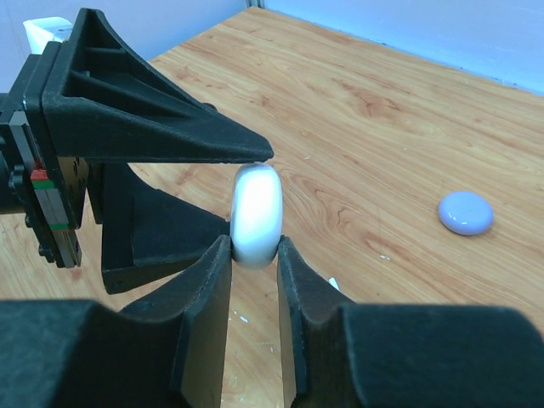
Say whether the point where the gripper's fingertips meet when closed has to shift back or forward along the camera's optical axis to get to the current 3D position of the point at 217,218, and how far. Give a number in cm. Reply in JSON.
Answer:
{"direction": "forward", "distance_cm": 4.3}

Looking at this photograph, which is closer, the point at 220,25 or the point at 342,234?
the point at 342,234

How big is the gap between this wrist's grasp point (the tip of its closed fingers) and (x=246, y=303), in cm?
18.8

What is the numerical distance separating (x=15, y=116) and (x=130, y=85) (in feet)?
0.154

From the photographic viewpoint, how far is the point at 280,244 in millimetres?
135

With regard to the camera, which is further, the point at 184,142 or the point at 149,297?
the point at 184,142

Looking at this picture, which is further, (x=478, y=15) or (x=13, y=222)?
(x=478, y=15)

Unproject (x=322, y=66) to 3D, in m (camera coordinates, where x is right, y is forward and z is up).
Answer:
(0.091, 0.564, 0.231)

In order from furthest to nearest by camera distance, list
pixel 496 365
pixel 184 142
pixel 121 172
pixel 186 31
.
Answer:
pixel 186 31
pixel 121 172
pixel 184 142
pixel 496 365

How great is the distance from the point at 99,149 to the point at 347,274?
267 millimetres

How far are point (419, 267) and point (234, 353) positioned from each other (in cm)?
19.4

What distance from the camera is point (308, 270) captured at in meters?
0.103

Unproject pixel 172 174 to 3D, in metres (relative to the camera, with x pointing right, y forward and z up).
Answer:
(-0.130, 0.442, 0.036)

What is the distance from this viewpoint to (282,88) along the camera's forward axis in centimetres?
53.7

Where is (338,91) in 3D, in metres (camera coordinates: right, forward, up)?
(0.108, 0.514, 0.172)

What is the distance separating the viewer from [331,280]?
0.319 meters

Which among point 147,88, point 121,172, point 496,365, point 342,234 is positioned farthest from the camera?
point 342,234

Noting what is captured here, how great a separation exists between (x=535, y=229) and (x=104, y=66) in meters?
0.401

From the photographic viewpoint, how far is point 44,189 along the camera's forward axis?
0.120 meters

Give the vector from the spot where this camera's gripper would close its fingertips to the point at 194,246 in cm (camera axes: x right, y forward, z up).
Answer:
(-3.3, 2.6, -0.4)

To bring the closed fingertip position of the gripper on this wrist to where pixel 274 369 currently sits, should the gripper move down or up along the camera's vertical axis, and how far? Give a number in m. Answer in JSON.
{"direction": "down", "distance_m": 0.123}

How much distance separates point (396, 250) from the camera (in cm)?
33.6

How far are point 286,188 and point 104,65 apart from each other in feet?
0.908

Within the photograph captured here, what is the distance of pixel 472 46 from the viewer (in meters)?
0.512

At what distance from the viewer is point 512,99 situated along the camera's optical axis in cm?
45.8

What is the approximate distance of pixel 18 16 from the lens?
508mm

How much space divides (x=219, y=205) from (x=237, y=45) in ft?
1.306
